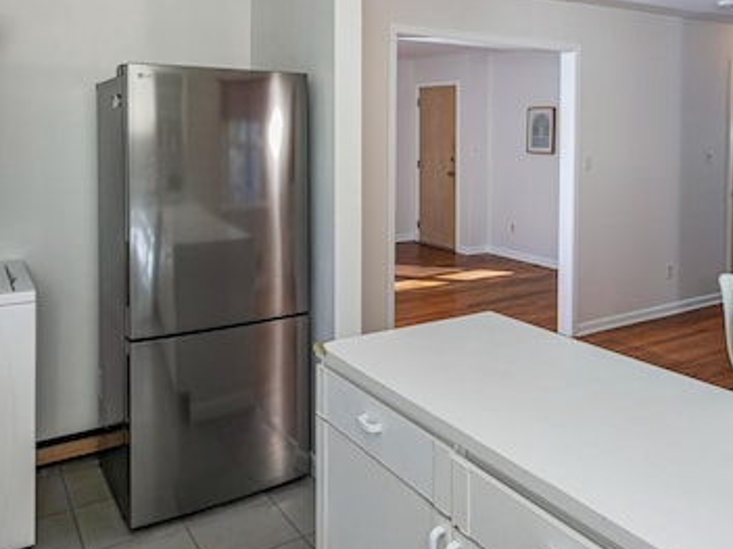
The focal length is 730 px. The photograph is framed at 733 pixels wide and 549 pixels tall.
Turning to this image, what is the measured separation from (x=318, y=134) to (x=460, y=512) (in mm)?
2001

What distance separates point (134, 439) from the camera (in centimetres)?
263

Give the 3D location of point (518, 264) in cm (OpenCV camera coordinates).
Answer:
(169, -11, 796)

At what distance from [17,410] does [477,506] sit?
1.81 meters

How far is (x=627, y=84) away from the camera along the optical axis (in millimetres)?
5170

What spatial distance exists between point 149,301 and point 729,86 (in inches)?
201

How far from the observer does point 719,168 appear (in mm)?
5774

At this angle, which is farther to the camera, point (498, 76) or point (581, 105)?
point (498, 76)

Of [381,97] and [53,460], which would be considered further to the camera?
[381,97]

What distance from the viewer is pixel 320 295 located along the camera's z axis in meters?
2.98

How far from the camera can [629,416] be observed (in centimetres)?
128

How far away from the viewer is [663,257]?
18.2ft

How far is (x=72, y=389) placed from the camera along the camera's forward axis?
3250 millimetres

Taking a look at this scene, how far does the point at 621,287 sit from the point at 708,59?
6.42 ft

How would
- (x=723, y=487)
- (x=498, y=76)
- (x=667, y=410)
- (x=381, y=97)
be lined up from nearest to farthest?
(x=723, y=487), (x=667, y=410), (x=381, y=97), (x=498, y=76)

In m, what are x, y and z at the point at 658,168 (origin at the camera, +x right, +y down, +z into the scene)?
(2.21, -0.80, 5.41)

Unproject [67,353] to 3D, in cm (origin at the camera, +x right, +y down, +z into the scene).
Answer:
(-128, 35, 323)

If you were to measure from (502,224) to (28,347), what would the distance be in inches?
259

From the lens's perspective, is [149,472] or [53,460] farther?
[53,460]

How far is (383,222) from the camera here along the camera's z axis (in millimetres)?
3999

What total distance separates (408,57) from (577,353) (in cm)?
757

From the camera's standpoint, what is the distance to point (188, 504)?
273cm

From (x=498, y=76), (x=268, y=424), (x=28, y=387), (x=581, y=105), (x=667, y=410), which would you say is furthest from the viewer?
(x=498, y=76)
